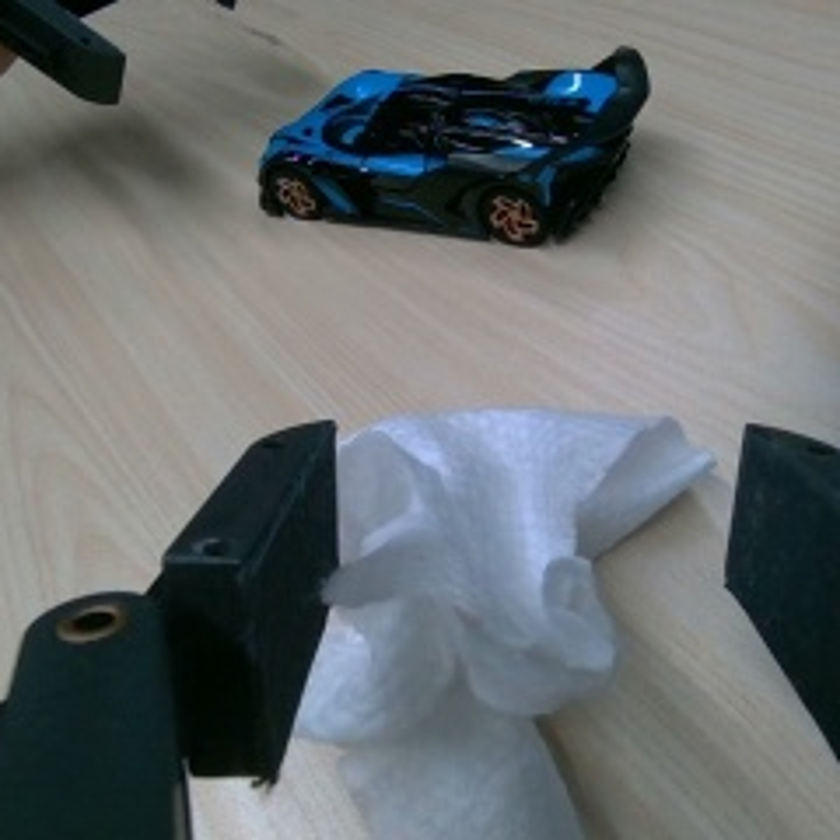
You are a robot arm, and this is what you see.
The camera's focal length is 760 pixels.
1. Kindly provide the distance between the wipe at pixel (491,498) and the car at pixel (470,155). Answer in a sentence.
Measured in 3D, the distance from the wipe at pixel (491,498) to the car at pixel (470,155) is 0.144 m.
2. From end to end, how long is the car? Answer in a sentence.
The true length of the car, not its pixel size, is 0.131 m.
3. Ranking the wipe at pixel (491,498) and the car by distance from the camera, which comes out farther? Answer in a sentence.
Of the wipe at pixel (491,498) and the car, the more distant from the viewpoint is the car.
